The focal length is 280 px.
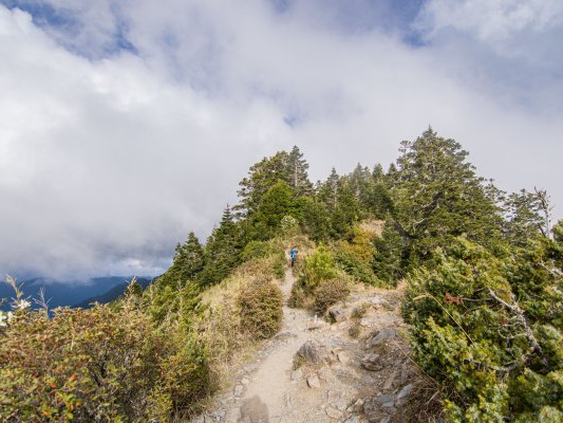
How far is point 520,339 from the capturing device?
2677 millimetres

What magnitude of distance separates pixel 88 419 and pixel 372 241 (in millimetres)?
21838

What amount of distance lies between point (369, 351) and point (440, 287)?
4100 millimetres

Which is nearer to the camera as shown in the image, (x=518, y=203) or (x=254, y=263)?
(x=254, y=263)

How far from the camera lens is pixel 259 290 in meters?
10.2

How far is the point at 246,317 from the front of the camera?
966 cm

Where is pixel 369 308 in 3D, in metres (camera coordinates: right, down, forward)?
(3.07, 3.37, 9.68)

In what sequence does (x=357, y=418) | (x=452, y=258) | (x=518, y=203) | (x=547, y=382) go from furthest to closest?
(x=518, y=203) → (x=357, y=418) → (x=452, y=258) → (x=547, y=382)

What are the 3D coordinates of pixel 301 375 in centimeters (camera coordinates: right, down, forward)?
(51, 408, 698)

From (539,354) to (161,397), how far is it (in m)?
4.51

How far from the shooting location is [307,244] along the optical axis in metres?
24.2

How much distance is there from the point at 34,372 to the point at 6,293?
119 centimetres

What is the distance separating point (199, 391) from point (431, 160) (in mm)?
33845

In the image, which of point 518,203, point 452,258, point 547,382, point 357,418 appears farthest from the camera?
point 518,203

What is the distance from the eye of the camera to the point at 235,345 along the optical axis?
867cm

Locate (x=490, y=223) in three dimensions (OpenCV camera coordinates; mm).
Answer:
(20953, 1233, 27354)

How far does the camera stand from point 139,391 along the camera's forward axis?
159 inches

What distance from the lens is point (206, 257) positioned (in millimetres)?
29830

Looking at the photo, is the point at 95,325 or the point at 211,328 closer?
the point at 95,325

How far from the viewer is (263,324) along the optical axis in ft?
31.7

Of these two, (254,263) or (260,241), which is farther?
(260,241)

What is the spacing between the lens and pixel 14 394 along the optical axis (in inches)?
105

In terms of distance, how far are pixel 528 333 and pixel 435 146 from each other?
3862cm
